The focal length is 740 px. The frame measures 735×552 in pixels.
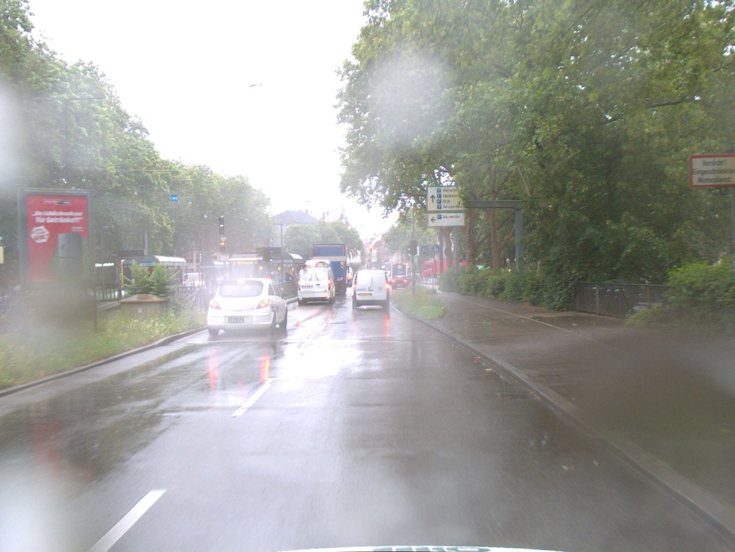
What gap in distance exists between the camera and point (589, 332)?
55.9 feet

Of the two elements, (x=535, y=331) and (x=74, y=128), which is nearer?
(x=535, y=331)

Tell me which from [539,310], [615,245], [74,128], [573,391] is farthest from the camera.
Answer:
[74,128]

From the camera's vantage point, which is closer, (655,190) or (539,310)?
(655,190)

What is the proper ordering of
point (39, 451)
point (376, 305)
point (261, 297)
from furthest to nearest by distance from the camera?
point (376, 305)
point (261, 297)
point (39, 451)

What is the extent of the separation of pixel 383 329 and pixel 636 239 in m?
14.3

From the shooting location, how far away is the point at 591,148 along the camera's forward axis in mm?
25336

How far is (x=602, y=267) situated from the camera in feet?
82.1

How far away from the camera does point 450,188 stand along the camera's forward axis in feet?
118

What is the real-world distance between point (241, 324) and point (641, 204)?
14.1 m

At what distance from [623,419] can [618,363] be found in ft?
15.9

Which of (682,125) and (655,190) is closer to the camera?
(655,190)

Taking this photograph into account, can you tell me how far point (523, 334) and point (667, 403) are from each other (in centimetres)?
919

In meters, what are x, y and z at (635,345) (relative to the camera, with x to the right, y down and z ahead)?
(5.17, 1.28, 14.15)

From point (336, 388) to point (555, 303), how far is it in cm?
1762

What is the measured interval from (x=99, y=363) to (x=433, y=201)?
2451cm

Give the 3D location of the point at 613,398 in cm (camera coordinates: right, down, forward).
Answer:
(296, 140, 884)

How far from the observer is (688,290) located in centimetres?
1574

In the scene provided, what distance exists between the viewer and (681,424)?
714 centimetres

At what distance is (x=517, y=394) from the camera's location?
387 inches

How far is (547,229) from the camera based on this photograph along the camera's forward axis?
29.1 metres

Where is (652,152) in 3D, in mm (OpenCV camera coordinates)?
(8736, -3598, 22483)

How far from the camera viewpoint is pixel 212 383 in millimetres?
18630
